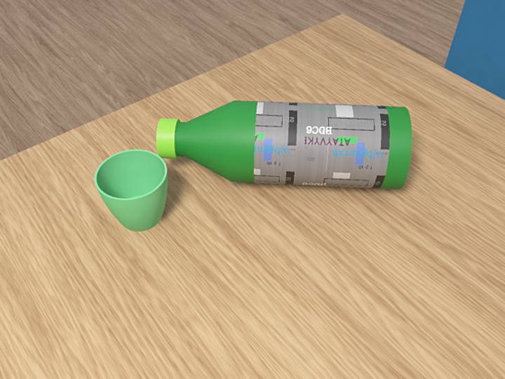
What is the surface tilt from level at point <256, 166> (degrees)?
83
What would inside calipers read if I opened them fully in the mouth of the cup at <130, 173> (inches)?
2
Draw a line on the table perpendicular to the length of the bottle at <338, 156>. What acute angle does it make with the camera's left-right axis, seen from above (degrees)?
86
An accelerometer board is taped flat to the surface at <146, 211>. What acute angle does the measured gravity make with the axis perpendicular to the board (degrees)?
80
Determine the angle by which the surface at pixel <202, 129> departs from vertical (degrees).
53
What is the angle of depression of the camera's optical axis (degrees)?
47
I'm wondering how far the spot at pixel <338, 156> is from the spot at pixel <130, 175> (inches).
6
